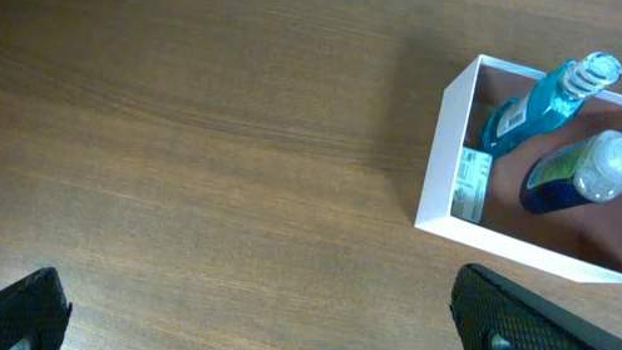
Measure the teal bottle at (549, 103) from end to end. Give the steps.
Real span: about 17.4 cm
Edge pixels: (481, 150), (615, 59)
Span in pixels = sqrt((615 - 481)^2 + (150 - 59)^2) = 162 px
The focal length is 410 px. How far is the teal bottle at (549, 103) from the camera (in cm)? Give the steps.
Distance = focal length * real span / span in pixels = 410 * 17.4 / 162 = 44.0 cm
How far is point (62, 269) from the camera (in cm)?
46.7
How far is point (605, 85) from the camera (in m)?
0.352
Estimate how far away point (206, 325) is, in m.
0.448
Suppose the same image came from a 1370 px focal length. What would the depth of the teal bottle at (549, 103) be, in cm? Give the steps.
Distance = focal length * real span / span in pixels = 1370 * 17.4 / 162 = 147.1 cm
